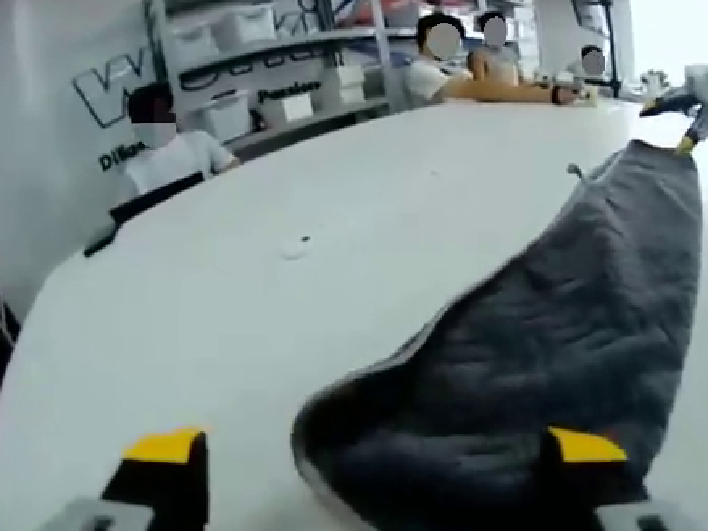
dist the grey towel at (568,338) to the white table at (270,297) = 23.6 cm.
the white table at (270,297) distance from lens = 29.4 cm.
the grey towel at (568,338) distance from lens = 15.6 cm.
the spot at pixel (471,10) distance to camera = 290.7 cm.
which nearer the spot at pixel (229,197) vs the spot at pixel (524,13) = The spot at pixel (229,197).
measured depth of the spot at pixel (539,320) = 17.6 cm.
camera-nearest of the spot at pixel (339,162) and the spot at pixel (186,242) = The spot at pixel (186,242).
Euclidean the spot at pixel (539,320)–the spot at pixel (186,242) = 46.2 cm.
